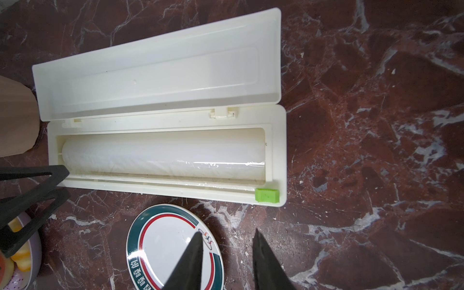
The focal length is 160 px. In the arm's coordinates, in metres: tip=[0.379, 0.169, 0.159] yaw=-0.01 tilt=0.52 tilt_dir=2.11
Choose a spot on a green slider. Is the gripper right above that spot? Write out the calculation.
Green slider: at (266, 195)
Spot straight below the gripper: (248, 198)
Error right in the image: about 0.018 m
Error up in the image: about 0.007 m
Image right, in the arm's axes = (cos(yaw), sin(yaw)) = (cos(-0.01), sin(-0.01)) = (1.000, -0.010)
Image up, in the arm's axes = (-sin(yaw), cos(yaw)) = (0.010, 1.000)
Move = error right * image right + error up * image up = 0.018 * (1.000, -0.010) + 0.007 * (0.010, 1.000) = (0.018, 0.007) m
Goal = tip + move = (0.379, 0.169) + (0.018, 0.007) = (0.397, 0.176) m
Length of the move = sqrt(0.018^2 + 0.007^2) = 0.019 m
Lined up (within 0.02 m)? 0.019 < 0.02, so yes
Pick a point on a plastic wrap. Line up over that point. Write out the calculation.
Plastic wrap: at (163, 155)
Spot straight below the gripper: (248, 198)
Error right in the image: about -0.104 m
Error up in the image: about 0.038 m
Image right, in the arm's axes = (cos(yaw), sin(yaw)) = (cos(-0.01), sin(-0.01)) = (1.000, -0.010)
Image up, in the arm's axes = (-sin(yaw), cos(yaw)) = (0.010, 1.000)
Move = error right * image right + error up * image up = -0.104 * (1.000, -0.010) + 0.038 * (0.010, 1.000) = (-0.104, 0.039) m
Goal = tip + move = (0.379, 0.169) + (-0.104, 0.039) = (0.275, 0.208) m
Length of the move = sqrt((-0.104)^2 + 0.039^2) = 0.111 m
Lined up before moving (within 0.02 m)? 0.111 >= 0.02, so no
